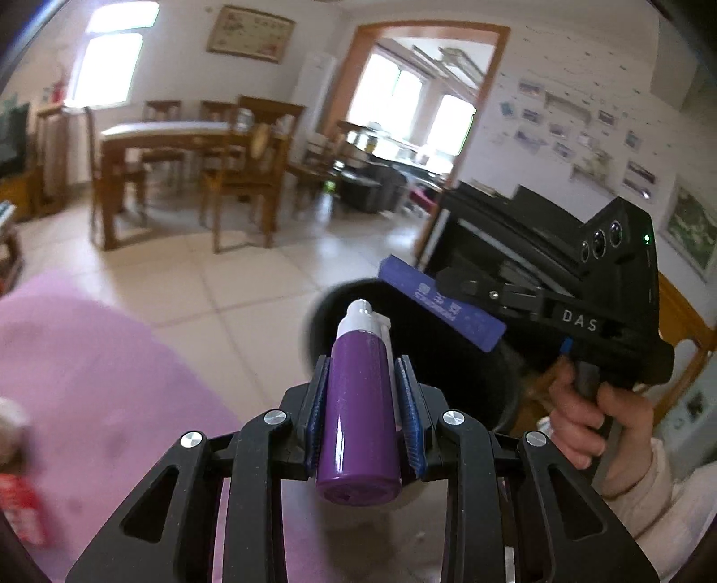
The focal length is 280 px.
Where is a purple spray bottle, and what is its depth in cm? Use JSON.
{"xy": [358, 412], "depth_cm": 8.8}
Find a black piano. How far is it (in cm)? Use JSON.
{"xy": [515, 224], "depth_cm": 146.1}
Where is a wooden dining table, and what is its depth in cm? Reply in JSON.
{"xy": [179, 139], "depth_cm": 121.1}
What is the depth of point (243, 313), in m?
1.285
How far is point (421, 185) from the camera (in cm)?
293.6
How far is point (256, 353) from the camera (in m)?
1.123
